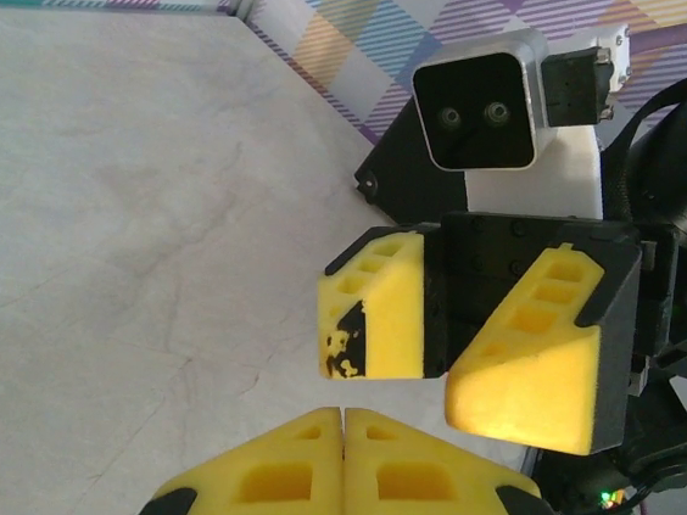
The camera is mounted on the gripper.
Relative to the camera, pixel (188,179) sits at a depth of 18.8 in.
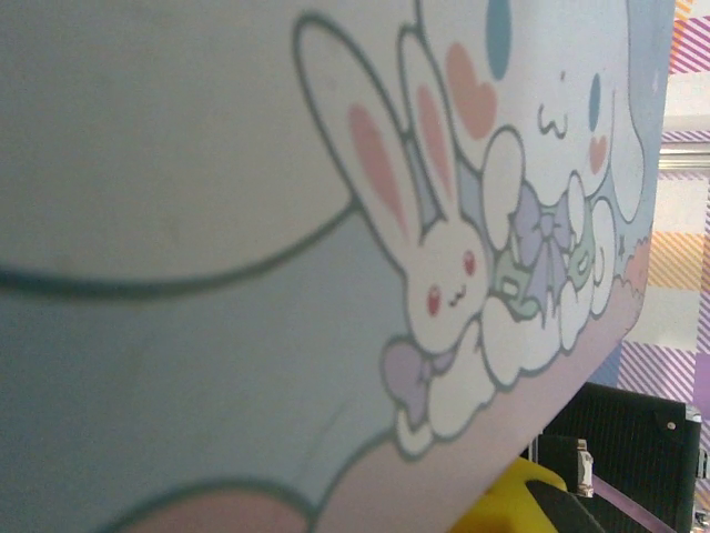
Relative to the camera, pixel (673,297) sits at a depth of 25.0 in.
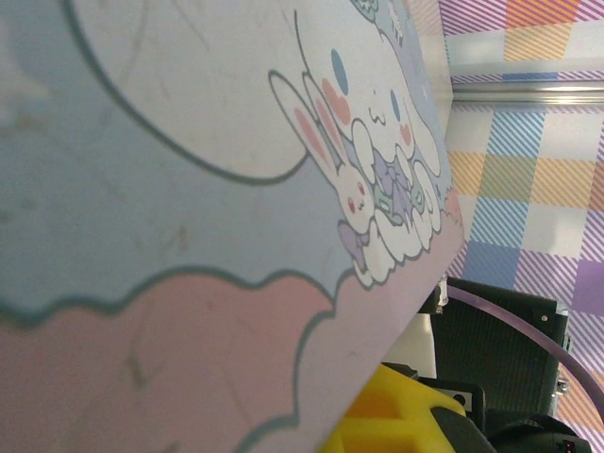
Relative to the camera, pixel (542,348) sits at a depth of 17.6 in.
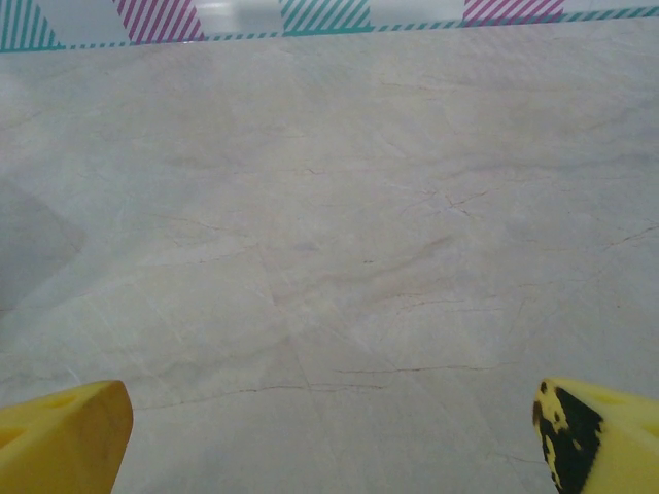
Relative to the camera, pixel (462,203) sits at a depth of 8.8 in.
